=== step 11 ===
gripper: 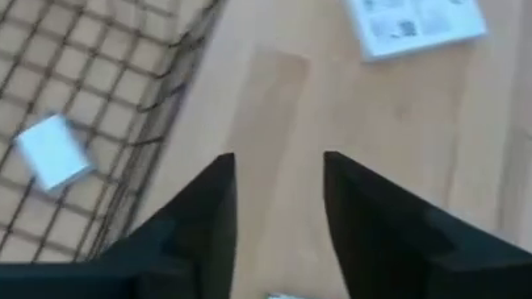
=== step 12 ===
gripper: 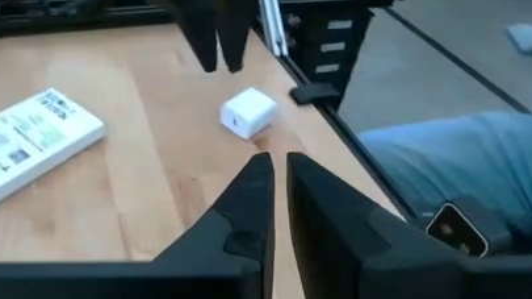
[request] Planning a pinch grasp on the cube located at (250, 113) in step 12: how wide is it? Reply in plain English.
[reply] 5.1 cm wide.
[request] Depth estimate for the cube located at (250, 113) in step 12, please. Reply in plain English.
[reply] It's roughly 41.1 cm from the lens.
